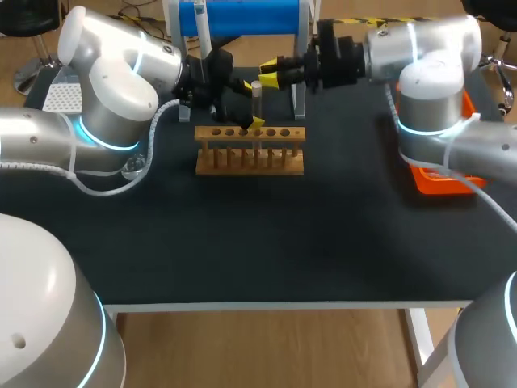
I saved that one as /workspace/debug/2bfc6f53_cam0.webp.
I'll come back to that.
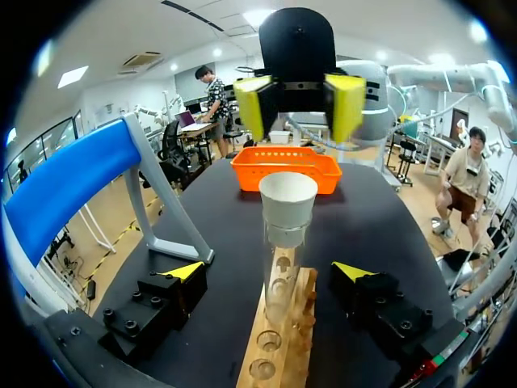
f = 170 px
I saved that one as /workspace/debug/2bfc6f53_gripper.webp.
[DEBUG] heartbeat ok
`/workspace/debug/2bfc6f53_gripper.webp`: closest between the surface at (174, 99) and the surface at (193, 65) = surface at (174, 99)
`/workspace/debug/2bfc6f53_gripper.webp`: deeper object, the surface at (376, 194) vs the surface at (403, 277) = surface at (376, 194)
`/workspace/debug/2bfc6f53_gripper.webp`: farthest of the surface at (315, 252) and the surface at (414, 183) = surface at (414, 183)
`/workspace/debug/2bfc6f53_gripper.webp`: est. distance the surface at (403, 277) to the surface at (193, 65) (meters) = 6.33
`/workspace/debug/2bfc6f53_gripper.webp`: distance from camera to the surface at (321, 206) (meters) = 0.41
